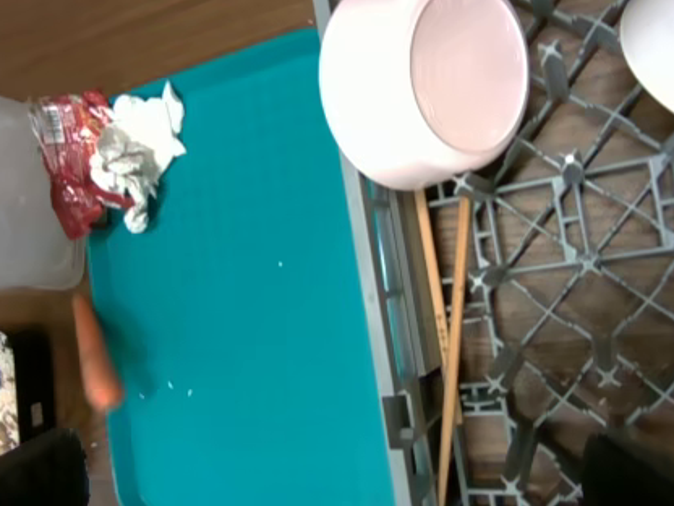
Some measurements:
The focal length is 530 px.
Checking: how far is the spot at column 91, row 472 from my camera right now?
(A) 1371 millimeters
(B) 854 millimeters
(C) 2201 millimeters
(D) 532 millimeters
D
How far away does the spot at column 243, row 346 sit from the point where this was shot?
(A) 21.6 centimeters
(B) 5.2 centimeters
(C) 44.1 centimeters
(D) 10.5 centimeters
C
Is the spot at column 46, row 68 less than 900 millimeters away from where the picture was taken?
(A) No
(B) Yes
B
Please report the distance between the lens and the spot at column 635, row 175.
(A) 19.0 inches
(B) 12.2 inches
B
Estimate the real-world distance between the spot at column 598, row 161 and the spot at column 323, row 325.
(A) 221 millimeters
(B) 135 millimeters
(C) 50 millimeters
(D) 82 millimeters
A
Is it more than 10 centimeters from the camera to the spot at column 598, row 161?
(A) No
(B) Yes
B
